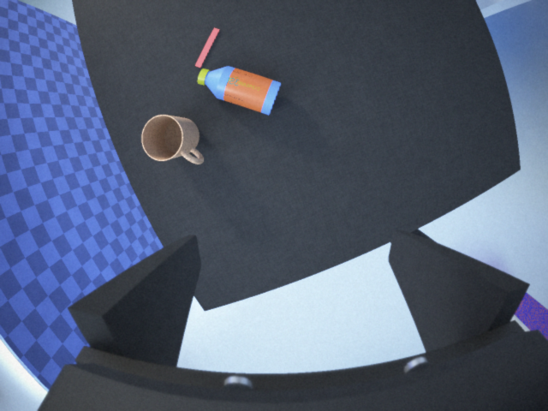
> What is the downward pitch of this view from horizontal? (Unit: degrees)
74 degrees
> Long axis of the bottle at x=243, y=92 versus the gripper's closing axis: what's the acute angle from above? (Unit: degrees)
21 degrees
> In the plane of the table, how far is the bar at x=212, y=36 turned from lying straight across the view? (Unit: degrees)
66 degrees
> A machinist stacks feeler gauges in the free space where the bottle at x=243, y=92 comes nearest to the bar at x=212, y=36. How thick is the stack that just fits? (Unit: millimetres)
26 mm
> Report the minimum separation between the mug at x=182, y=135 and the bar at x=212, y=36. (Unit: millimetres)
104 mm
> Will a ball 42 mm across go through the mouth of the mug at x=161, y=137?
yes
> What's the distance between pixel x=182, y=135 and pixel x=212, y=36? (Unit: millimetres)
224 mm
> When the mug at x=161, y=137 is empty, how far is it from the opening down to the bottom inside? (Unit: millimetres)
97 mm
